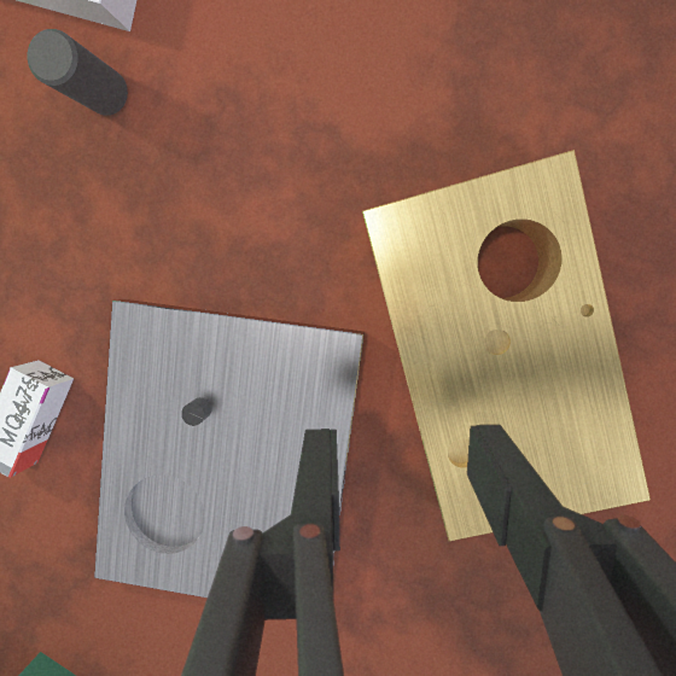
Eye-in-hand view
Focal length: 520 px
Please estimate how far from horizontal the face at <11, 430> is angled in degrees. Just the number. 0
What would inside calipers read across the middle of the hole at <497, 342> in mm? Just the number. 11
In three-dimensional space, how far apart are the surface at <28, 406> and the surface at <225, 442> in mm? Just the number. 94
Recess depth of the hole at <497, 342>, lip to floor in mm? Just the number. 3
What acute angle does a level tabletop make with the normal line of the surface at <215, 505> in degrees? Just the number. 90
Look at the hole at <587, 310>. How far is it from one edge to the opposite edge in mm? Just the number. 5
